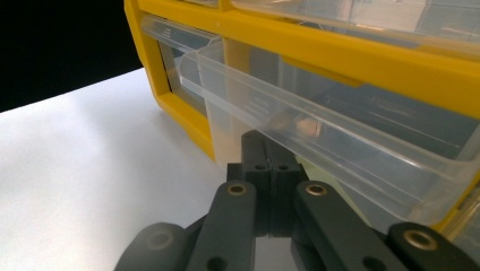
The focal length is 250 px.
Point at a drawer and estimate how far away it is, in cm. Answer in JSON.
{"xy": [395, 146], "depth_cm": 5.8}
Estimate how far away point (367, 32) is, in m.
0.081
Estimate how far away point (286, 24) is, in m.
0.103
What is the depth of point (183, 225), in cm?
16.4
